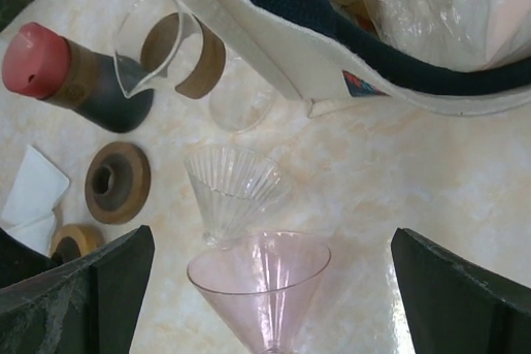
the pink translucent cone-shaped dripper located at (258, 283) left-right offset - 19 mm left
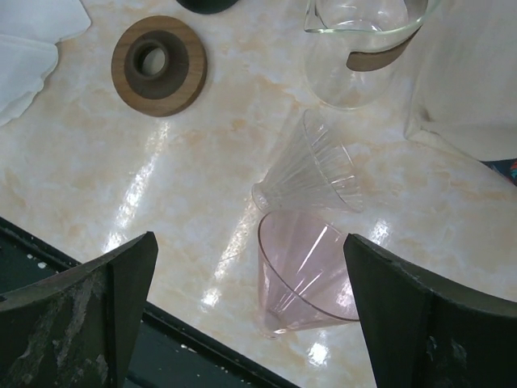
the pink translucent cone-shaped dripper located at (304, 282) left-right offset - 49 mm right
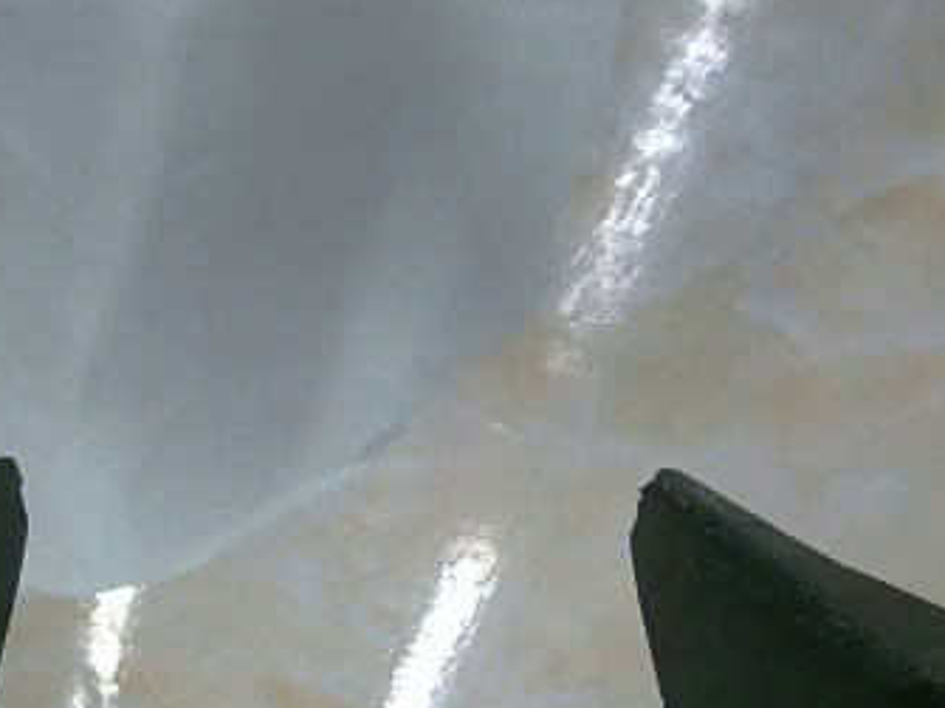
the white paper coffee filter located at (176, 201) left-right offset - 22 mm left
